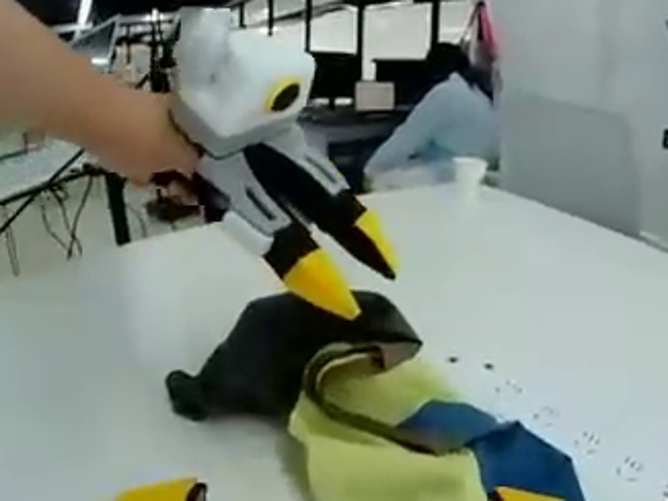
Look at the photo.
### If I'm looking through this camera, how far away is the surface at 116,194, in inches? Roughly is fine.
33

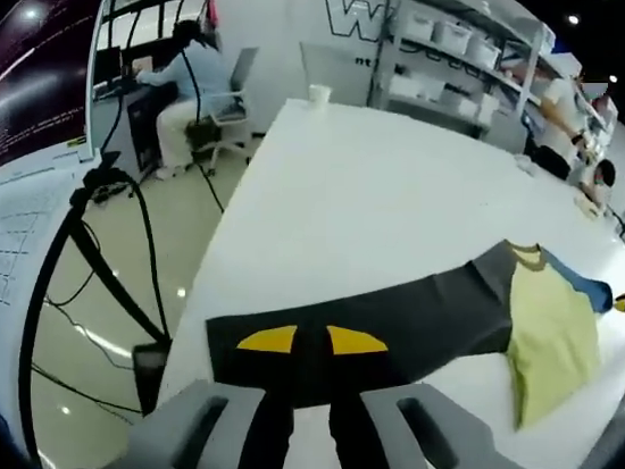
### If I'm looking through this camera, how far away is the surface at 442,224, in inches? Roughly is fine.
14

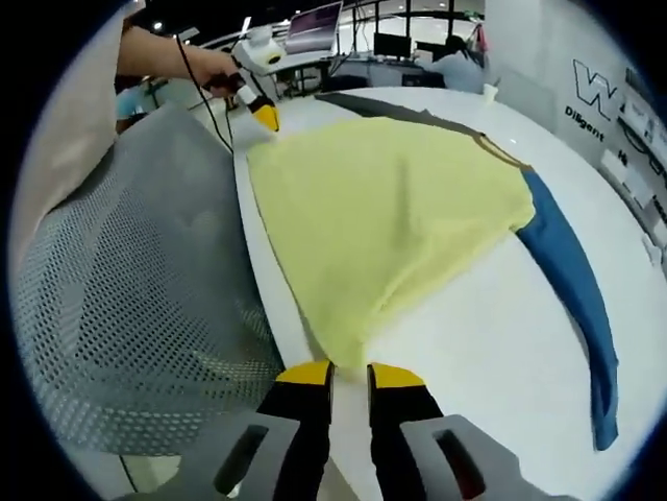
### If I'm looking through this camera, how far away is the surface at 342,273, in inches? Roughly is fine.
7

